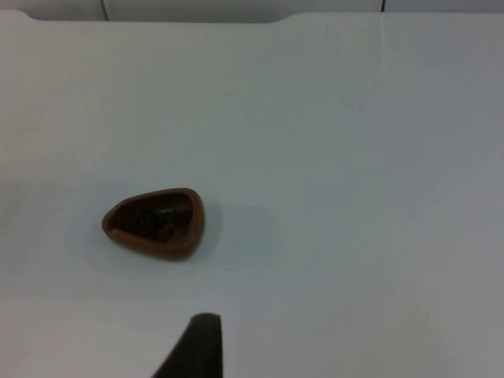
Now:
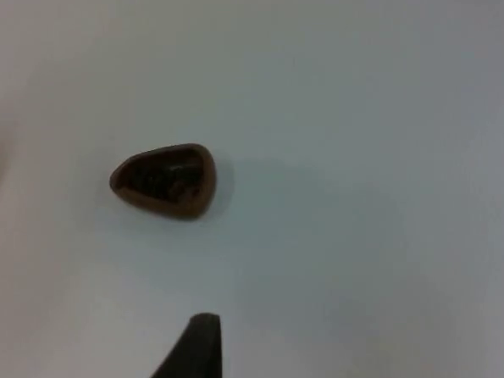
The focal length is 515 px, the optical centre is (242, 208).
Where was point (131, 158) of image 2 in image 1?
[124, 200]
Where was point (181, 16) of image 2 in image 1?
[174, 73]
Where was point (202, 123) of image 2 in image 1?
[192, 169]
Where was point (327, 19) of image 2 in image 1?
[310, 77]
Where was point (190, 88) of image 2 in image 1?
[181, 138]
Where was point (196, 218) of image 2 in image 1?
[186, 258]
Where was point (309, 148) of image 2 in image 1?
[294, 193]
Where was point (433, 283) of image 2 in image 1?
[413, 320]
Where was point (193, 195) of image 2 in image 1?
[182, 236]
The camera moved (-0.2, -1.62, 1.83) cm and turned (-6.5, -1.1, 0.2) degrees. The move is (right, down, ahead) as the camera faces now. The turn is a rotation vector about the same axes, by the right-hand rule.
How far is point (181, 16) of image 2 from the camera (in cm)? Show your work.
In image 1: (174, 73)
Lens distortion: small
With the camera's turn undone = (174, 73) rotated by (6.5, 1.1, -0.2) degrees = (181, 9)
Shift in y = 9 − 16 = -7 px, too small to triangulate
Depth ≈ 62.8 cm
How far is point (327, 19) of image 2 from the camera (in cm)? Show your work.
In image 1: (310, 77)
Lens distortion: small
With the camera's turn undone = (310, 77) rotated by (6.5, 1.1, -0.2) degrees = (322, 12)
Shift in y = 12 − 19 = -7 px, too small to triangulate
Depth ≈ 60.5 cm
